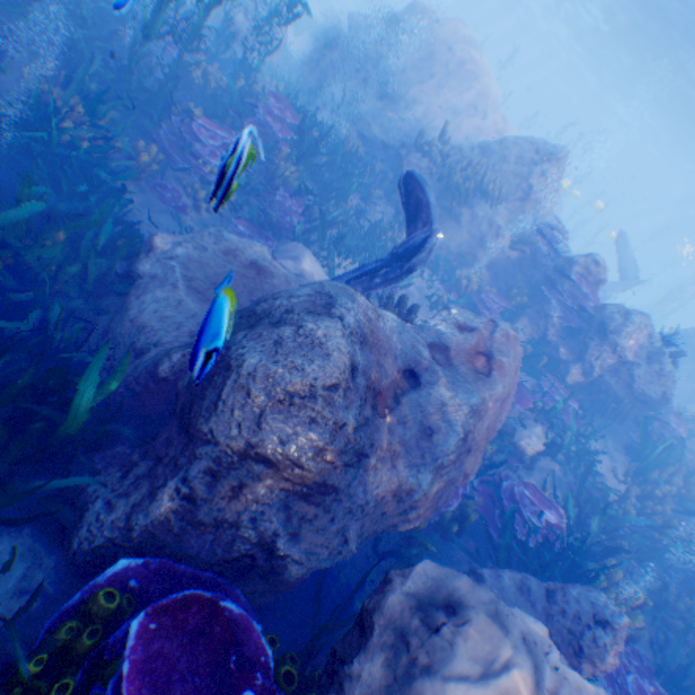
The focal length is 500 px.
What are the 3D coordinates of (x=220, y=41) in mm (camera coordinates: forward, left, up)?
(14444, 3540, 8573)

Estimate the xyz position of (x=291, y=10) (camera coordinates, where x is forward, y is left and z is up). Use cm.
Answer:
(1155, 124, 757)

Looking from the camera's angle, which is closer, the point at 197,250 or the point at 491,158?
the point at 197,250

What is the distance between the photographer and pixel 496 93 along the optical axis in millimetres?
21308

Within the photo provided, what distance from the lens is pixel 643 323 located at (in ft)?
37.0

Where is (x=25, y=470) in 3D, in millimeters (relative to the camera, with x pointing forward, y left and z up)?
(4270, 2706, -1046)

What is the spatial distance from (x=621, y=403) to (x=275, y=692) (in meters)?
11.0

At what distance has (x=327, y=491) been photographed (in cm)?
453

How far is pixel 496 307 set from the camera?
1196 cm

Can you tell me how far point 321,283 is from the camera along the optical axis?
5428 millimetres

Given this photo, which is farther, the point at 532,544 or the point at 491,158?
the point at 491,158

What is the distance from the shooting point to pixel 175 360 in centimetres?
517

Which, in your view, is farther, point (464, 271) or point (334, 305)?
point (464, 271)

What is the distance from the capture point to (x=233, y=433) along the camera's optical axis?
4.07 meters

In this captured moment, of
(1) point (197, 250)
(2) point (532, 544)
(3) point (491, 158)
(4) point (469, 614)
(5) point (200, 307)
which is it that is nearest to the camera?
(4) point (469, 614)

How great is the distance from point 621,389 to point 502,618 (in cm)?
974

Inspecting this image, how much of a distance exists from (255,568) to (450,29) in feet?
74.0

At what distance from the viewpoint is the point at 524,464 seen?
397 inches

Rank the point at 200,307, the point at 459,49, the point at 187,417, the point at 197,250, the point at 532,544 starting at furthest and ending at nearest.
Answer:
1. the point at 459,49
2. the point at 532,544
3. the point at 197,250
4. the point at 200,307
5. the point at 187,417

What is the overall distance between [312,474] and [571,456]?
26.6 ft

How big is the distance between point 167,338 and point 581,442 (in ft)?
29.6

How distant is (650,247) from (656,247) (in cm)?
81

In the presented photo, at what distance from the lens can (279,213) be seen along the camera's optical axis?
1054 centimetres
